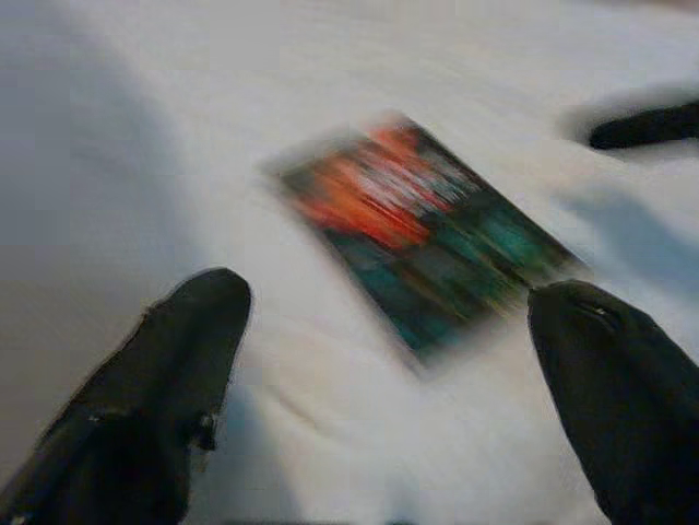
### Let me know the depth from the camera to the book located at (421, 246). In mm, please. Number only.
330

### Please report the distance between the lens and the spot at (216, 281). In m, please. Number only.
0.093

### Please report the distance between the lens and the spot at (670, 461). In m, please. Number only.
0.061

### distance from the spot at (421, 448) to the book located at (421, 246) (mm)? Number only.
141

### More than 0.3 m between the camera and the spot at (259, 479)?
nope

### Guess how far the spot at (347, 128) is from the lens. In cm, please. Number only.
42.8

